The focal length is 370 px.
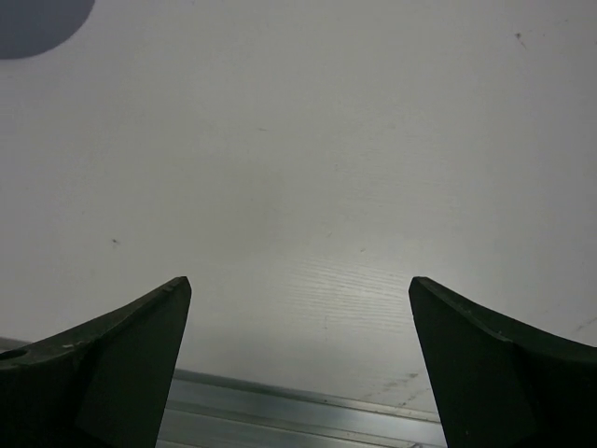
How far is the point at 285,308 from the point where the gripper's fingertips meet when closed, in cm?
23.2

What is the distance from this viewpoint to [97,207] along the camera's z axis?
15.84 inches

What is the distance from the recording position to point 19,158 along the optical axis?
0.420 metres

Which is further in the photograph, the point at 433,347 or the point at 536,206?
the point at 536,206

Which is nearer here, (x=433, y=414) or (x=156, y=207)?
(x=433, y=414)

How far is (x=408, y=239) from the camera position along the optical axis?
1.266 feet

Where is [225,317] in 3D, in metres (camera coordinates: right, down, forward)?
(-0.079, 0.093, 0.372)

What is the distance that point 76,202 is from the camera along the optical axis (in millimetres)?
405

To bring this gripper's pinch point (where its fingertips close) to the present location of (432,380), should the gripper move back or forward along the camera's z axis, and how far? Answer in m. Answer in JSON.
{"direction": "back", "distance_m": 0.027}

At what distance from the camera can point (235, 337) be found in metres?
0.367

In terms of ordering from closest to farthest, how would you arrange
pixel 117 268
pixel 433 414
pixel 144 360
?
pixel 144 360, pixel 433 414, pixel 117 268

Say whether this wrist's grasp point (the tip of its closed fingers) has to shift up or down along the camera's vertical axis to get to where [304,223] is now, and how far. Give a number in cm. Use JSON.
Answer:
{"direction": "up", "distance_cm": 2.6}

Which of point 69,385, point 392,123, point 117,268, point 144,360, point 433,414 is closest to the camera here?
point 69,385

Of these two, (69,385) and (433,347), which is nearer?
(69,385)

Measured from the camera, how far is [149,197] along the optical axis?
40.3 centimetres

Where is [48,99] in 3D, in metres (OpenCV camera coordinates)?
(-0.307, -0.153, 0.438)

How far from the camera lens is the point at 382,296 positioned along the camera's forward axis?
1.223 ft

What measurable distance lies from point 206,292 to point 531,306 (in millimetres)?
330

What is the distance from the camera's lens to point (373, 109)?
42.3 cm

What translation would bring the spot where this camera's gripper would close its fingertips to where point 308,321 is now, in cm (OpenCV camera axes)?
(0.7, 7.2, 22.0)

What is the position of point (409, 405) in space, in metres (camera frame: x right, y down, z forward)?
(0.102, 0.171, 0.349)

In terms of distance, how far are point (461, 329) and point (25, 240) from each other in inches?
17.93

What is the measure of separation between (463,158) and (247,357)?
1.029 ft

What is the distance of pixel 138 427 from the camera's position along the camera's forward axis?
10.2cm

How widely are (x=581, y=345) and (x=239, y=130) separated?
394 mm

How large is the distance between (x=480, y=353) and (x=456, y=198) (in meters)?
0.335
